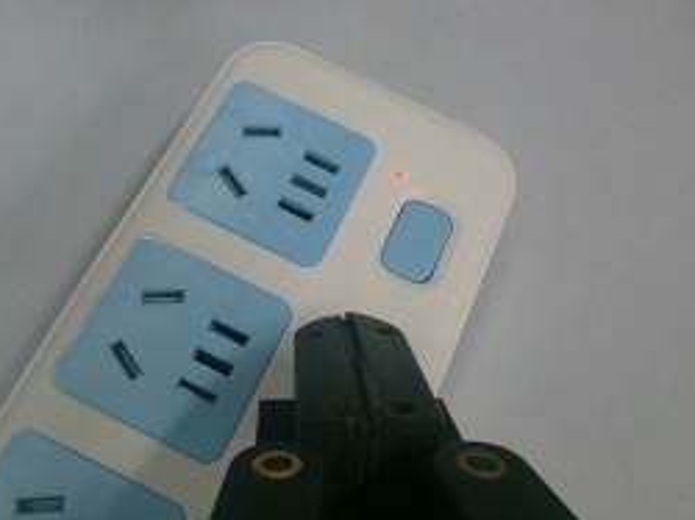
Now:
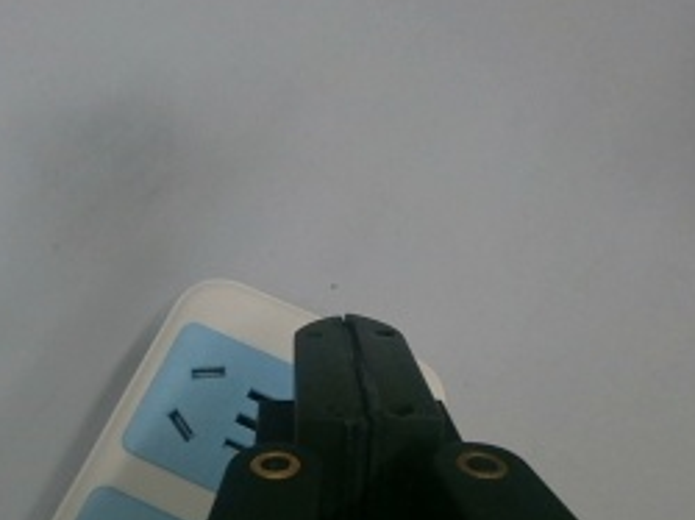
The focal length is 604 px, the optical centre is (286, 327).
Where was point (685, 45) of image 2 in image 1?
out of view
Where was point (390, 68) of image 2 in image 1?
out of view
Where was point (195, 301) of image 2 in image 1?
[247, 61]
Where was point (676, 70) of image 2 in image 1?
out of view
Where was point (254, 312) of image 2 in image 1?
[314, 77]
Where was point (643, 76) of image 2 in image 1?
out of view
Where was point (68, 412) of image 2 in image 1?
[99, 199]
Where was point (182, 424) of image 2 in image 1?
[233, 184]
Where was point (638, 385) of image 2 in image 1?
out of view
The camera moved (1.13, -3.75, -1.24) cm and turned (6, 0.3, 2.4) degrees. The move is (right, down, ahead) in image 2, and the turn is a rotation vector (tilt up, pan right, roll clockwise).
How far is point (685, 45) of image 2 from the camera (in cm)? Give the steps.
In image 1: out of view, so can't triangulate
Estimated depth ≈ 24.5 cm
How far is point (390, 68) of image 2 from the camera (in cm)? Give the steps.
In image 1: out of view, so can't triangulate
Estimated depth ≈ 22.7 cm
